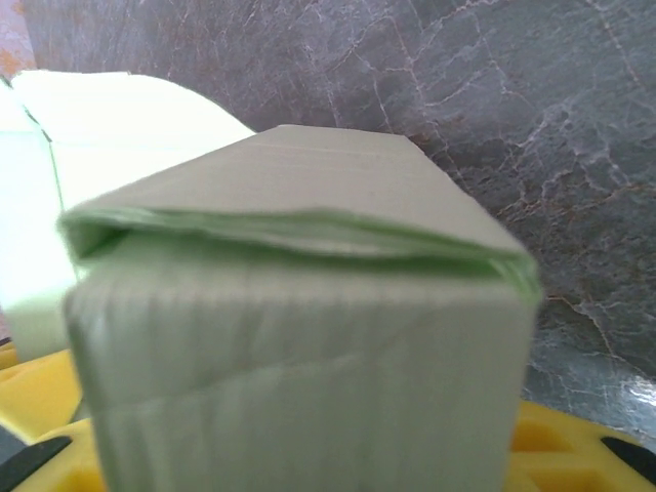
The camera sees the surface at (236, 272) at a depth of 5.2 cm.
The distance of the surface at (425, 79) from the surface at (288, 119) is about 6.6 cm.
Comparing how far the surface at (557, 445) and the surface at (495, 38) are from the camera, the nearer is the surface at (557, 445).
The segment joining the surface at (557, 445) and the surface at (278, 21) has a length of 16.1 cm.
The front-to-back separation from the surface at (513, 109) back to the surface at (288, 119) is 6.4 cm.
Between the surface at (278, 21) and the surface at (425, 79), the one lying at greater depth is the surface at (278, 21).
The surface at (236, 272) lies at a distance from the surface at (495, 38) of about 9.0 cm.
